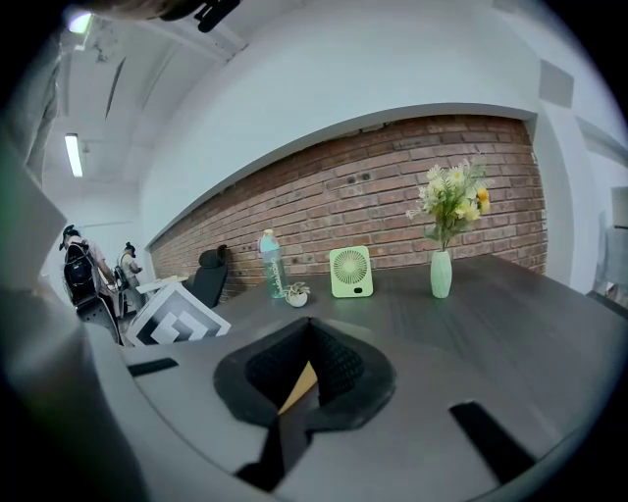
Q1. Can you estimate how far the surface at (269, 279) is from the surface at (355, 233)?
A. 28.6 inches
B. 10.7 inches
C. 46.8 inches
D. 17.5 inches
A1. D.

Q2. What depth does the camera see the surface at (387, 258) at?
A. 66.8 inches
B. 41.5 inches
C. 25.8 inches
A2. C.

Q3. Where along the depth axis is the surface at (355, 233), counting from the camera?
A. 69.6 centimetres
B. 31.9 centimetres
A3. A.

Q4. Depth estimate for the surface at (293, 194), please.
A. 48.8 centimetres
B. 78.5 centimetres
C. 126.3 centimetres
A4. B.

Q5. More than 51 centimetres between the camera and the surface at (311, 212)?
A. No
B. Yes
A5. B.

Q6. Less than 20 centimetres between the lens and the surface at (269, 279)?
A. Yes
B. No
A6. B.

